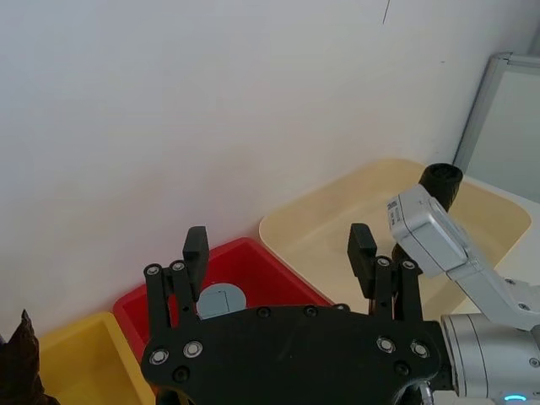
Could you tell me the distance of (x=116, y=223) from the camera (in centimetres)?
32.7

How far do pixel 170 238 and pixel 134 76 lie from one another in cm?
17.7

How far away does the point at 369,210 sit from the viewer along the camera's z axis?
23.62 inches

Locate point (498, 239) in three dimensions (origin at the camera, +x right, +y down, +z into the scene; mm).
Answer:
(354, 51, 512)

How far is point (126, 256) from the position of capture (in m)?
0.352

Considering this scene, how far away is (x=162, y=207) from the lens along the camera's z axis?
0.355 m

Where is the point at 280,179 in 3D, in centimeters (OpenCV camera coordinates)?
(1.4, -3.7, 45.8)

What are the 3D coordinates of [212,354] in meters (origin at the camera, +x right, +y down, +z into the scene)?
(-0.018, 0.045, 0.100)

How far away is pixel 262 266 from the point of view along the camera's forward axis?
1.347ft

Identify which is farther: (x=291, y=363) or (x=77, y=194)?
(x=77, y=194)

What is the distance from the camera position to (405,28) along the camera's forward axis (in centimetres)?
48.7

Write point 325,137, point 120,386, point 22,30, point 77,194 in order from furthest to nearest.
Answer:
point 325,137 > point 120,386 > point 77,194 > point 22,30

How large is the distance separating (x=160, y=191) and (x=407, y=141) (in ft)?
1.638

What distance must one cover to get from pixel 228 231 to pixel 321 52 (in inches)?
9.90

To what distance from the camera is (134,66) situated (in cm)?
27.6

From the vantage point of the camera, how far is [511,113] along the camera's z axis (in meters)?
0.736

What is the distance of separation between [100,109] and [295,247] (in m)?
0.334

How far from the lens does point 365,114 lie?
0.519 meters

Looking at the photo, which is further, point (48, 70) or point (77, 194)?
point (77, 194)

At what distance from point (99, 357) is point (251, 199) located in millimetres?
247

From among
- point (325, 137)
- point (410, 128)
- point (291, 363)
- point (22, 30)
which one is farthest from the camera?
point (410, 128)

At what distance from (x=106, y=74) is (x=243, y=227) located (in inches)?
9.78

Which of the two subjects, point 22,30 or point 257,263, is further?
point 257,263
